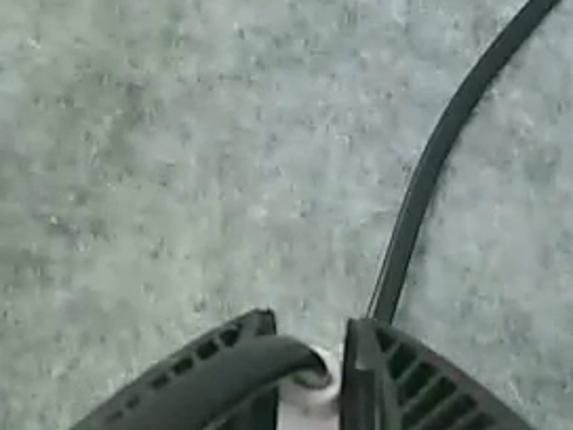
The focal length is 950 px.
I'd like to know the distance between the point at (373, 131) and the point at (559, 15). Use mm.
52 mm
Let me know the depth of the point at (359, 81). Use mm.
218 mm
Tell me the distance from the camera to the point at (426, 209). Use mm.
207 mm
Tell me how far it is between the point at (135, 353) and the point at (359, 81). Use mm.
78 mm
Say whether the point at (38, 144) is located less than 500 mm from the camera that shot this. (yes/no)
yes
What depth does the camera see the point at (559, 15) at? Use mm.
218 mm
